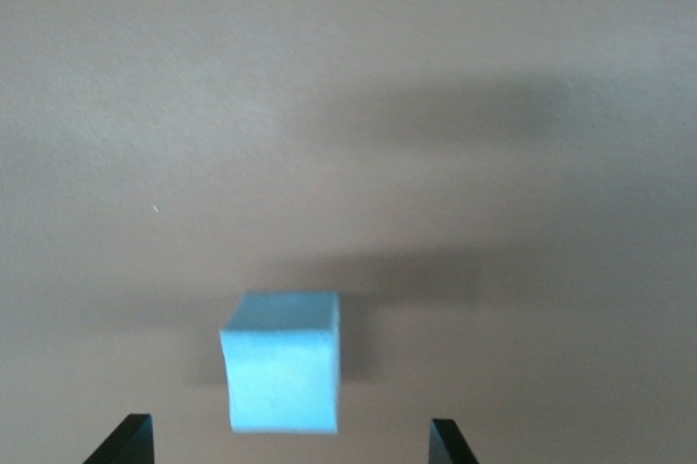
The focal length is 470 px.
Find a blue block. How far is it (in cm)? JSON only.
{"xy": [283, 366], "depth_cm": 24.4}
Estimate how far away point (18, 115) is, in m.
0.268
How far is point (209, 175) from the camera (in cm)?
27.2
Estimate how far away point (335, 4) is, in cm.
24.2
